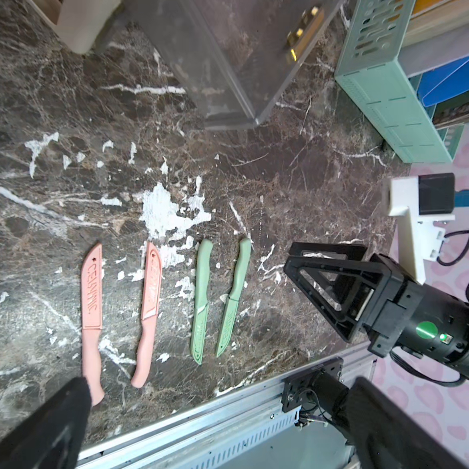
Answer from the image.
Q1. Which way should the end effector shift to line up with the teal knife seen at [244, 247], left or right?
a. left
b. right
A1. b

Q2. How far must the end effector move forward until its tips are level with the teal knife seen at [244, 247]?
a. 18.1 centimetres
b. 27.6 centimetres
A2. b

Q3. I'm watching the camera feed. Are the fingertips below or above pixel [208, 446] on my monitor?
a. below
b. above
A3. b

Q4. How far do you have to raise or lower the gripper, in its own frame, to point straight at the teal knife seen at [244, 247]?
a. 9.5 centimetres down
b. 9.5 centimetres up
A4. a

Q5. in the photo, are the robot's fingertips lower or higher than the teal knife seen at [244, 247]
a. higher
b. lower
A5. b

